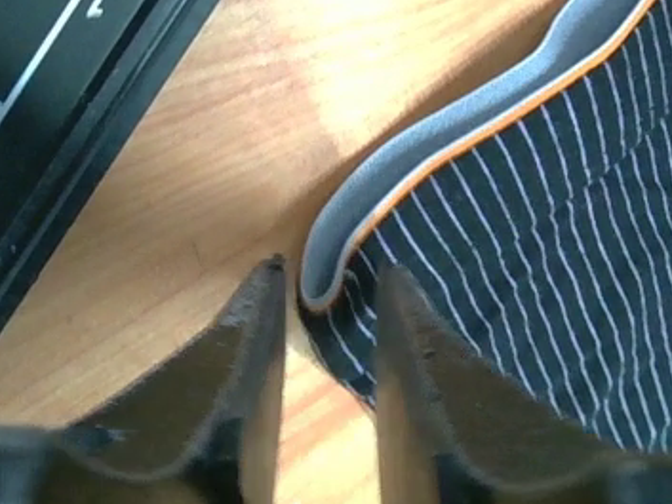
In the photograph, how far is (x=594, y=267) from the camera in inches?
7.52

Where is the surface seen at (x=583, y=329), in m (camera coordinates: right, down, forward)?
(0.059, 0.018, 0.197)

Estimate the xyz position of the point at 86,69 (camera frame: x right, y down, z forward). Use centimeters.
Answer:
(-3.4, -2.5, 11.0)

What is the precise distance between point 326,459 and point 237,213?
0.214ft

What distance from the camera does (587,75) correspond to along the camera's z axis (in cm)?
16.8

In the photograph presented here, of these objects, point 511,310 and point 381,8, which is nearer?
point 381,8

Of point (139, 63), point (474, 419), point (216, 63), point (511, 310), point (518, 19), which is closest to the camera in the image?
point (474, 419)

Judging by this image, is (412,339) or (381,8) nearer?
(412,339)

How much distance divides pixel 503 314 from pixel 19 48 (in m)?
0.12

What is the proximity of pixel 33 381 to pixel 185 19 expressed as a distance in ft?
0.24

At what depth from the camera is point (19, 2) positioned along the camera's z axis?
10.3 cm

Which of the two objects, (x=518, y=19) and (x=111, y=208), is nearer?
(x=111, y=208)

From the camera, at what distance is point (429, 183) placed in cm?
16.3

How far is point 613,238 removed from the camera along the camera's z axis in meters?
0.19

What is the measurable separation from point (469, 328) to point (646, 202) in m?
0.05

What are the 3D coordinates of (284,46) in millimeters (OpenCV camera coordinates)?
(-9, -36, 143)

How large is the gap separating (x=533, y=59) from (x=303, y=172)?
53 mm

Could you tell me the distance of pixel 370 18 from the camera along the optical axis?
0.486 feet

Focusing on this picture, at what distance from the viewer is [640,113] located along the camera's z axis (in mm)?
179

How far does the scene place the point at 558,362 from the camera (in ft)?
0.65

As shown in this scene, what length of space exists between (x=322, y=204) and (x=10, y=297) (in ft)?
0.21

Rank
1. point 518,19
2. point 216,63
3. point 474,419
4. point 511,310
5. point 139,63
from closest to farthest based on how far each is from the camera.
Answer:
point 474,419
point 139,63
point 216,63
point 518,19
point 511,310

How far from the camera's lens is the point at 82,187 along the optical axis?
11.5cm
